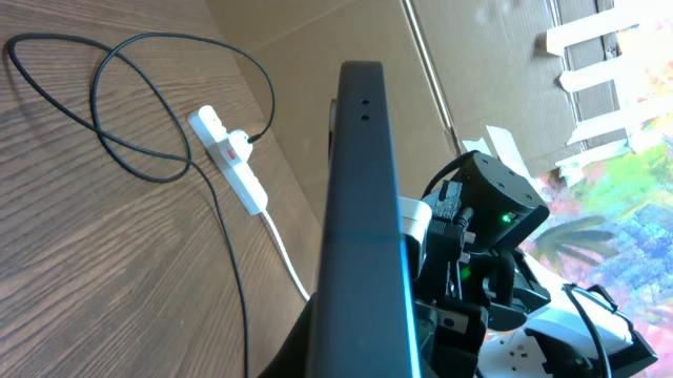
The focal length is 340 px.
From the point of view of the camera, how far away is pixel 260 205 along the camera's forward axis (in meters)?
0.619

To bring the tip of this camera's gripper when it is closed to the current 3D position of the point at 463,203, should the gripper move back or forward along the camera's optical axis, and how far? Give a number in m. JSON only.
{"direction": "forward", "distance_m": 0.143}

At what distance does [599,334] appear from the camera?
370 mm

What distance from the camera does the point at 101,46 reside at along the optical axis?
1.360 ft

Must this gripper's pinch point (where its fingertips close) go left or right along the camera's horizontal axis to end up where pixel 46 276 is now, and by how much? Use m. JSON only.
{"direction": "left", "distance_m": 0.226}

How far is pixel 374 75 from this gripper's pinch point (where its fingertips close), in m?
0.078

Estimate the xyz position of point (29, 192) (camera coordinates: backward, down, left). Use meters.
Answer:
(-0.277, 0.002, 0.252)

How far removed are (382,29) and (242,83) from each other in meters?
0.359

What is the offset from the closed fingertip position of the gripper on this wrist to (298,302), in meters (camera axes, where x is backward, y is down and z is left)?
(-0.569, 0.187, 0.076)

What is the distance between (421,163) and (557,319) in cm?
60.7

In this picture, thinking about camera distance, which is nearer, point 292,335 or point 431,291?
point 292,335

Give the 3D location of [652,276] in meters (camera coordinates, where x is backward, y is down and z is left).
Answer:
(-1.009, 0.260, -0.940)

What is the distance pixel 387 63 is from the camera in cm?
82.8

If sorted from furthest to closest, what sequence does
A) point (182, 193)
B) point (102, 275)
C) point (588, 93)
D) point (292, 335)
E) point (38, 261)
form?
point (588, 93) > point (182, 193) > point (102, 275) > point (38, 261) > point (292, 335)

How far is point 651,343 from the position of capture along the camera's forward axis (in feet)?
3.605

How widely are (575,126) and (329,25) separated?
2.189 feet

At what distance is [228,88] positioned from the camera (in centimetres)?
74.3

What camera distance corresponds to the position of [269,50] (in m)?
0.849

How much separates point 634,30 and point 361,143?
102.7cm

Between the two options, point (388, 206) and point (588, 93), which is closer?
point (388, 206)

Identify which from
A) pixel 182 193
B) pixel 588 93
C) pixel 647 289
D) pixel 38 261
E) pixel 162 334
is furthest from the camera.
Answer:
pixel 647 289

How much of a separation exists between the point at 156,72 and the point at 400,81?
54.7cm

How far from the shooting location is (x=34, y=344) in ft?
0.792

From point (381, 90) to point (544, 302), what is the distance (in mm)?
275

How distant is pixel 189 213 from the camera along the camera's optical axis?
45.9 centimetres

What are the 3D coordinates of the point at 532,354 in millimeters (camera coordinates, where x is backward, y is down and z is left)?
(-437, 213, -252)

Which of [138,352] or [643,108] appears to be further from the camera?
[643,108]
